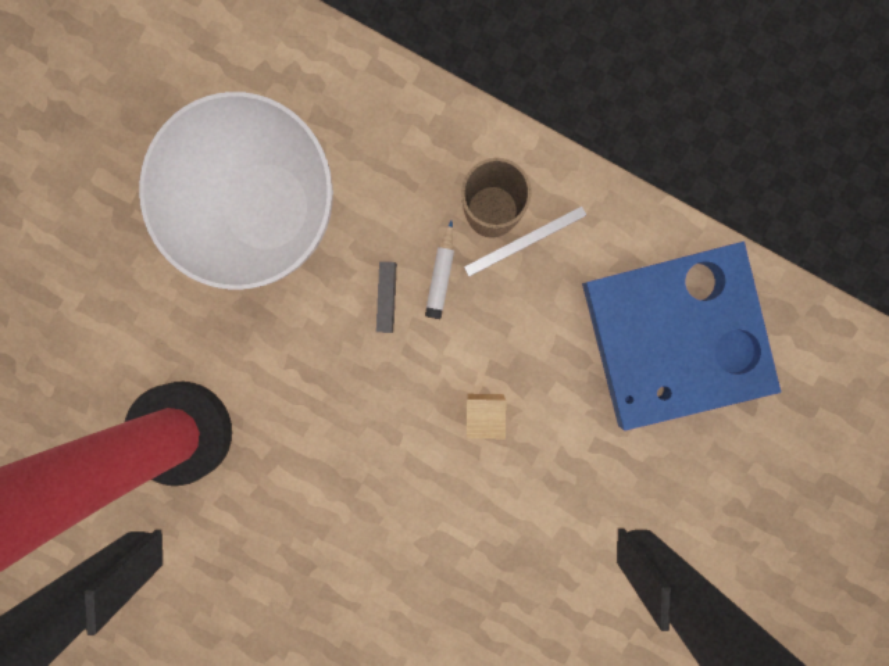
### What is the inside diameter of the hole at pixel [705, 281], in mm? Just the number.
32

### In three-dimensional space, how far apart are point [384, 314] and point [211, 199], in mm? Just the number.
179

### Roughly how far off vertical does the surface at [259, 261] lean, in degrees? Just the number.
39

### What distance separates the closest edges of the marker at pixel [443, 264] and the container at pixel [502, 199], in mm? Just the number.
12

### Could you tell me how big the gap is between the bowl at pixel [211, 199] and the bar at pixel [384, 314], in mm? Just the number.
52

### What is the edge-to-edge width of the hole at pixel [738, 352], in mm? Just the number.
37

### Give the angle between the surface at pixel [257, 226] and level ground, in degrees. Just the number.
0

